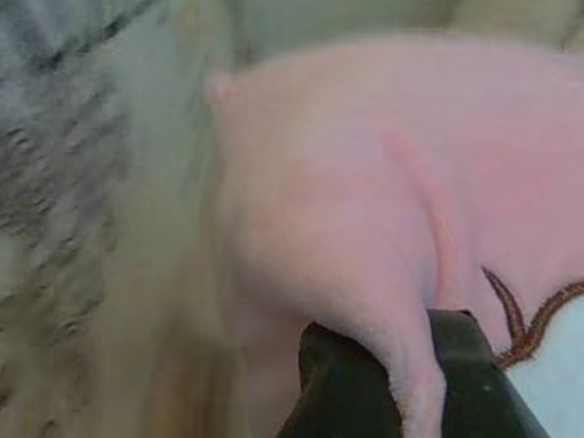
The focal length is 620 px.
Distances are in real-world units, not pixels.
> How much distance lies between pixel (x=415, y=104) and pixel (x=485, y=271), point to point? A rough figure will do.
4 cm
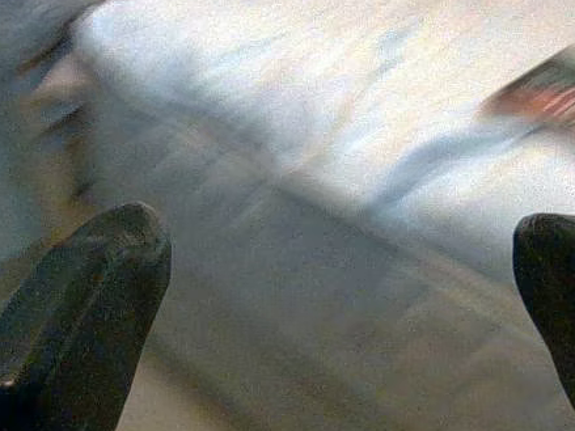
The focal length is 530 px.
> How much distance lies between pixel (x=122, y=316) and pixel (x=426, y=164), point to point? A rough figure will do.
43 cm
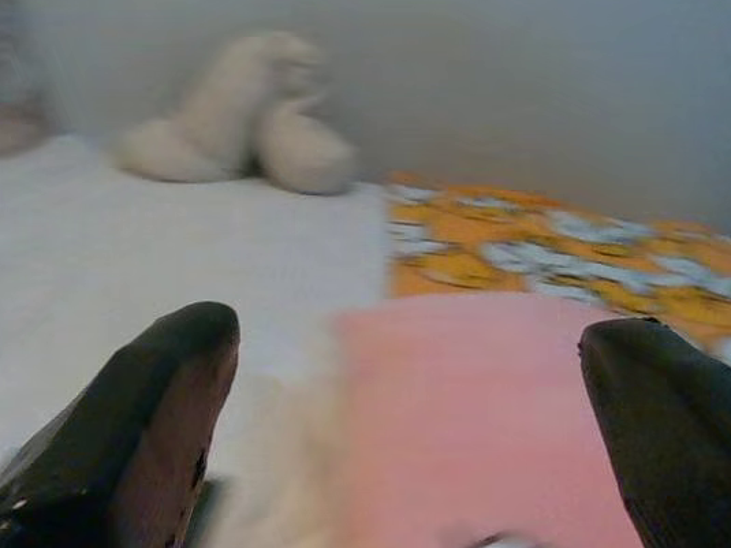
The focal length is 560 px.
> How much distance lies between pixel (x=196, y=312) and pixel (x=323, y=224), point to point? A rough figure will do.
83 cm
